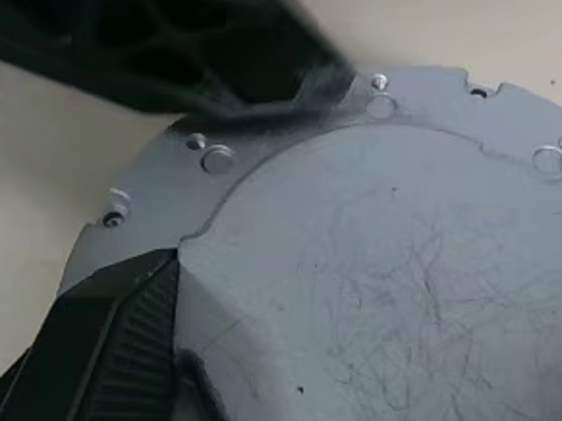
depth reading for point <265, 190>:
103mm.
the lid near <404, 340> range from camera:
93mm.
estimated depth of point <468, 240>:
99mm.
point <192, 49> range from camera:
95mm.
